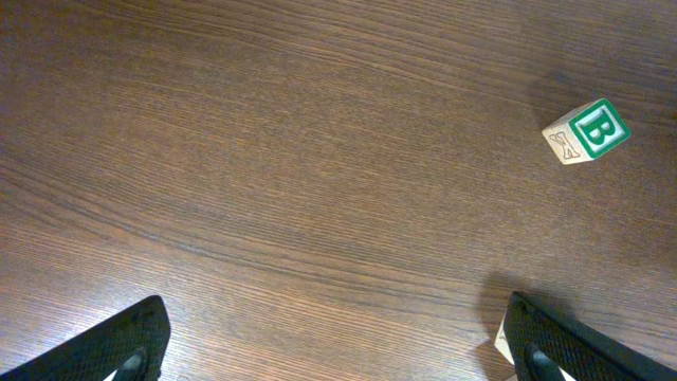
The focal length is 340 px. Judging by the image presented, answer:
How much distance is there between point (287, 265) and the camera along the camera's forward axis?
256mm

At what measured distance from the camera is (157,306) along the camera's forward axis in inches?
3.51

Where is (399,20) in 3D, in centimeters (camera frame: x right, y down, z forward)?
(4.5, -12.9, 25.7)

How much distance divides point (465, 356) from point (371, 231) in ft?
0.37

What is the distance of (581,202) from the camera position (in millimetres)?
247

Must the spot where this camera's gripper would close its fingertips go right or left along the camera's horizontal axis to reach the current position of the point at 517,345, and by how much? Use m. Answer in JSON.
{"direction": "right", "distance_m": 0.047}

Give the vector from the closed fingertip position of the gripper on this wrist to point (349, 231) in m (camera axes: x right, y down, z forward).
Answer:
(0.008, -0.004, 0.159)

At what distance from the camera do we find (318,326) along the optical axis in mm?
254

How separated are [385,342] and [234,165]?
173 millimetres

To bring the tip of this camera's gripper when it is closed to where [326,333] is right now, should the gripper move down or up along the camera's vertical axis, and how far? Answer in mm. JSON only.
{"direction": "down", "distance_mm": 72}

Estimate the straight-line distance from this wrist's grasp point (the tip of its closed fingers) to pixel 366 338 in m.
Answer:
0.17

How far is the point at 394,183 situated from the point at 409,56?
9.6 cm

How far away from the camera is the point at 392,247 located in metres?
0.25

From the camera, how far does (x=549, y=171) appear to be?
249 mm

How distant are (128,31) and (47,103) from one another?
0.284ft

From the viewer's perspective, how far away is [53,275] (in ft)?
0.87

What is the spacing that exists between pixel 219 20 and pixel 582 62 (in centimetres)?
27.4

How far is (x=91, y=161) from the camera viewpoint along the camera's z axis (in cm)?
26.6

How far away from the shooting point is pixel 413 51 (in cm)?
25.6

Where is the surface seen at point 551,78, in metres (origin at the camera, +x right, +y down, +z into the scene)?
(0.156, -0.083, 0.250)

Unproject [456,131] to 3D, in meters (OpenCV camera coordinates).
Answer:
(0.086, -0.044, 0.253)
